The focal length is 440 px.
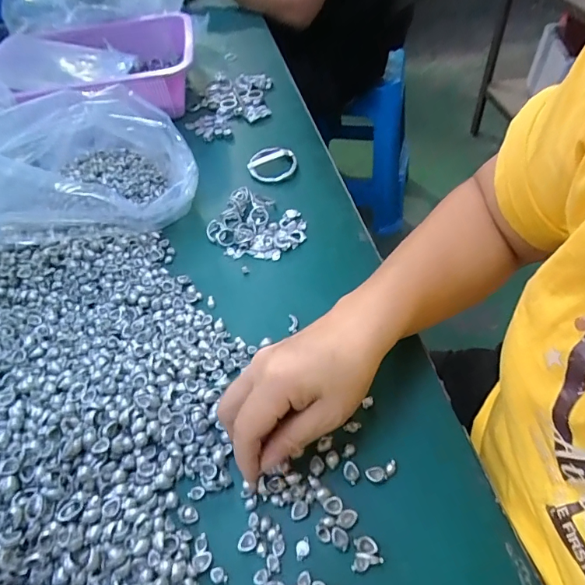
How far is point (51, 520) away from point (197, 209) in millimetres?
327

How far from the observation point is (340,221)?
1.531 ft

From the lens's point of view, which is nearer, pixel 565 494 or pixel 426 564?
pixel 565 494

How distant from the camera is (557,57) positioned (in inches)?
52.24

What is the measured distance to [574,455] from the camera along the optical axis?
21.0 cm

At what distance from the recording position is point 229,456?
31.6 cm

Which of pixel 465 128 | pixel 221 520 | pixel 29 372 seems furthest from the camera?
pixel 465 128

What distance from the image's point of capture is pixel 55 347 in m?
0.377

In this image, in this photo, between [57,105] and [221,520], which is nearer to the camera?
[221,520]

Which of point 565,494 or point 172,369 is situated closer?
point 565,494

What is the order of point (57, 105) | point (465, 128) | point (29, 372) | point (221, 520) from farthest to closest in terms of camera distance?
1. point (465, 128)
2. point (57, 105)
3. point (29, 372)
4. point (221, 520)

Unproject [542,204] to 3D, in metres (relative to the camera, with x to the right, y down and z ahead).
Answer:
(0.162, -0.057, 0.282)

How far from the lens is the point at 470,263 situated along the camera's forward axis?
334 mm

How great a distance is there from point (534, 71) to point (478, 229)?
4.568ft

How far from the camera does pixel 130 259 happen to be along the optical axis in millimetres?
444

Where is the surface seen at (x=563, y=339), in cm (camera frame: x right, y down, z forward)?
(14.3, 2.5, 23.0)

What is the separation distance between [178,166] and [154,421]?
0.299 m

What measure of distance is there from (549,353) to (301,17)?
2.517 feet

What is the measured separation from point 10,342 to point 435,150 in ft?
5.108

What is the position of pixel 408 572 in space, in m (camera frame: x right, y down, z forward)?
(0.070, 0.169, 0.263)

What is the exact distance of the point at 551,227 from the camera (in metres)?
0.289

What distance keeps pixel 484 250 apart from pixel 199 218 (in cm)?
30.4

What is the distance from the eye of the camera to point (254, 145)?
0.551 meters
